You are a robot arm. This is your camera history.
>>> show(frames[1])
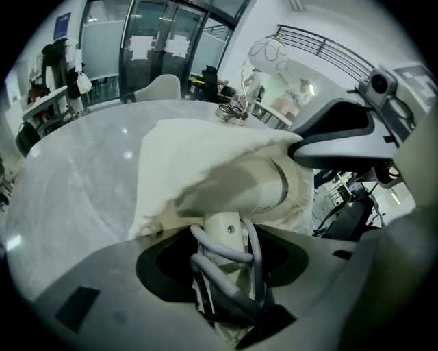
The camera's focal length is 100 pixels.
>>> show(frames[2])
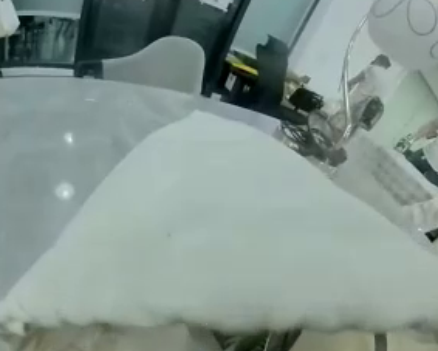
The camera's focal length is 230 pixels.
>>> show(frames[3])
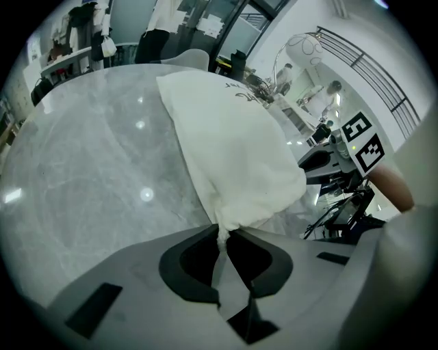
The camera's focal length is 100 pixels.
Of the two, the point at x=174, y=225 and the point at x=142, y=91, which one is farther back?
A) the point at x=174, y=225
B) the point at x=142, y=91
B) the point at x=142, y=91
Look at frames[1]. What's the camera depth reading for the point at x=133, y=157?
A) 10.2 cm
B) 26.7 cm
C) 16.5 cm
C) 16.5 cm
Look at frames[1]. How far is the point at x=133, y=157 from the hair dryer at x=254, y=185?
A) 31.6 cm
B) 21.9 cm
B) 21.9 cm
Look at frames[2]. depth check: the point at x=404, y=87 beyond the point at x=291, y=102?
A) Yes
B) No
A) Yes
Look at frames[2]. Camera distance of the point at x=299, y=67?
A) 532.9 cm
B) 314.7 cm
B) 314.7 cm
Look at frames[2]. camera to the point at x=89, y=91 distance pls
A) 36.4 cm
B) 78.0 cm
A) 36.4 cm
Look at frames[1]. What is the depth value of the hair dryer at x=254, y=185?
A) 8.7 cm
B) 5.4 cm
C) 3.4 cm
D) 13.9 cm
A) 8.7 cm
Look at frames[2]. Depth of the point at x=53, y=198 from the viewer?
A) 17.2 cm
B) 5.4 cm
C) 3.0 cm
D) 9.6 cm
A) 17.2 cm
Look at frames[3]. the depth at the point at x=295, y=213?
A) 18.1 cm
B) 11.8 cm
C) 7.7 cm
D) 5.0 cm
A) 18.1 cm
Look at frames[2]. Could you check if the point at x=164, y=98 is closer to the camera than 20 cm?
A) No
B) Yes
A) No
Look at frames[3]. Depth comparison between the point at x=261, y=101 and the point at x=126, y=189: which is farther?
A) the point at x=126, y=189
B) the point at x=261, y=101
B) the point at x=261, y=101
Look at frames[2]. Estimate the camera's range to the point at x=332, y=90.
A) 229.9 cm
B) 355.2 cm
B) 355.2 cm
